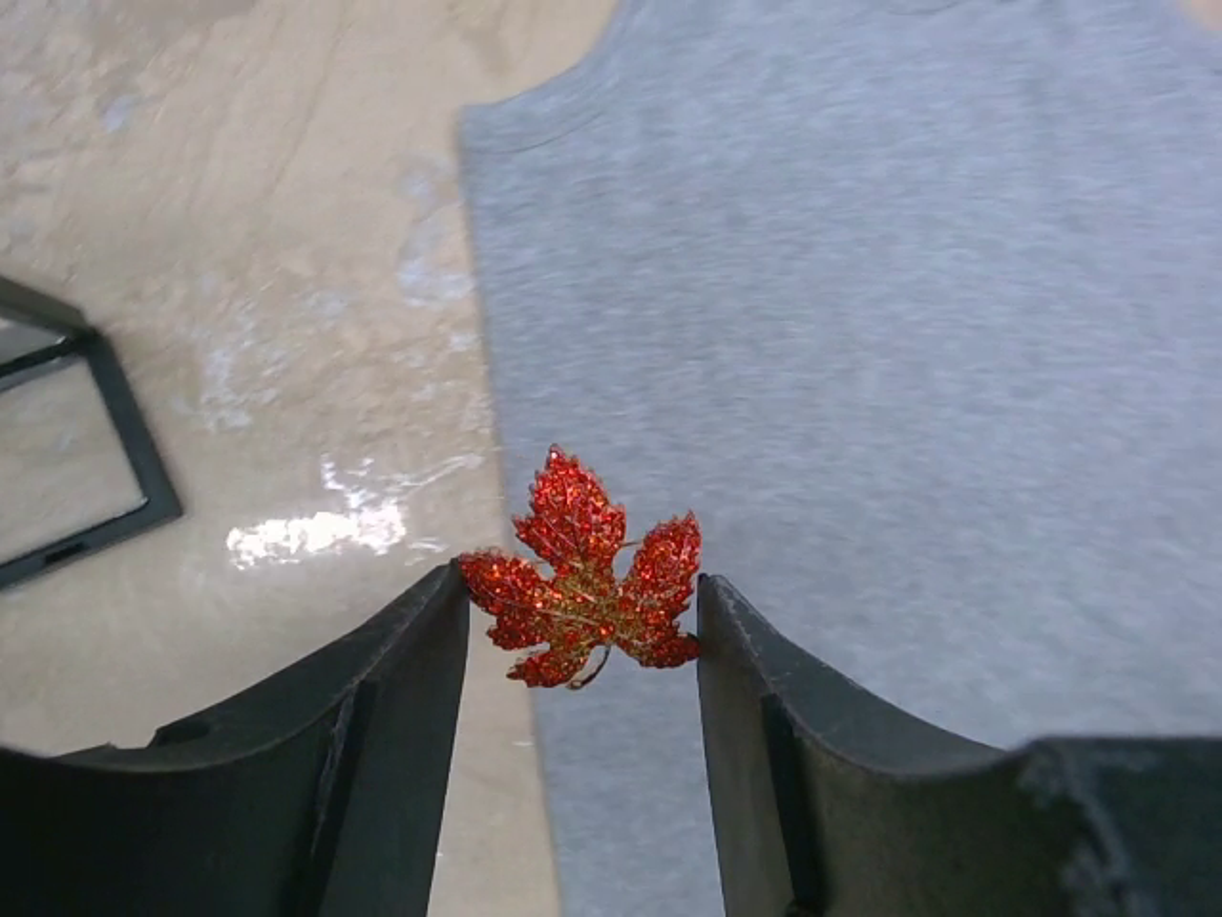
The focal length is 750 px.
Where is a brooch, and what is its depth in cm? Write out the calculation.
Location: (579, 591)
Edge pixels: (458, 564), (695, 572)
Span in pixels = sqrt((695 - 458)^2 + (572 - 564)^2) = 237 px
True span: about 4.4 cm
Distance = focal length * true span / span in pixels = 750 * 4.4 / 237 = 13.9 cm
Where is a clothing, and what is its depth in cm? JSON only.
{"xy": [879, 365], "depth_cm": 28.8}
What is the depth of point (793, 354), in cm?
28.4
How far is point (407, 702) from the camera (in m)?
0.097
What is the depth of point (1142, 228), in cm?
31.4
